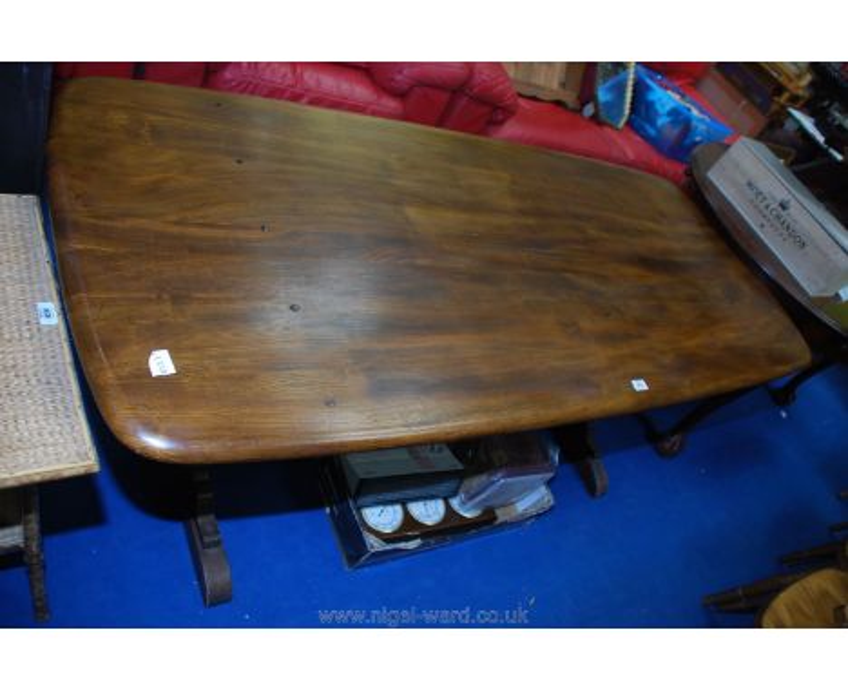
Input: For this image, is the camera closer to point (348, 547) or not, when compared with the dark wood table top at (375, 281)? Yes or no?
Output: no
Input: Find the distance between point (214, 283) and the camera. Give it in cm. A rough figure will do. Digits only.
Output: 171
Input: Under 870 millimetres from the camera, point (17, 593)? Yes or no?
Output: no
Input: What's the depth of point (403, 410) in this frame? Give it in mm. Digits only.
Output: 1681
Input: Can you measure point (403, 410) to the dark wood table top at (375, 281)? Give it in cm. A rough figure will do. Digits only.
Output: 35
